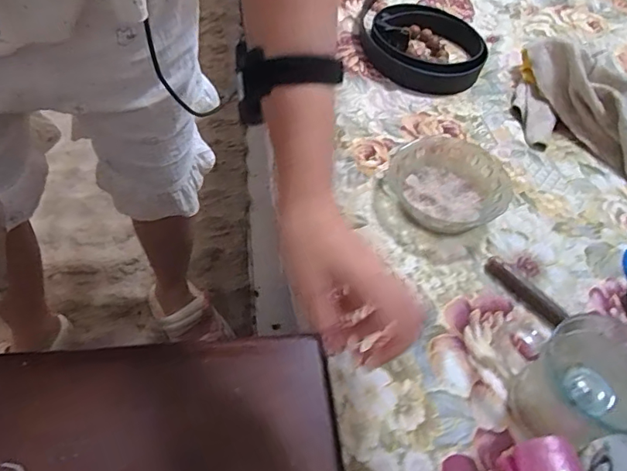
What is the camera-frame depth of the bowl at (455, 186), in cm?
57.7
